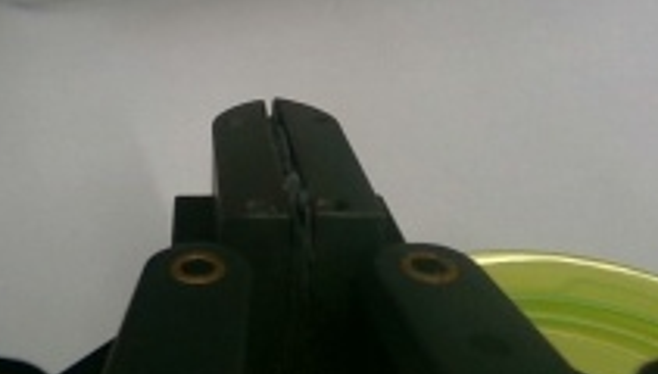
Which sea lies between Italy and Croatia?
The Adriatic Sea lies between Italy and Croatia.
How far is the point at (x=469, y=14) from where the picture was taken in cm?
20.1
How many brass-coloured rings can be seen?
Two
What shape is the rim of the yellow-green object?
The part of its rim in view is curved, as if it were round.
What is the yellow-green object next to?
The black gripper
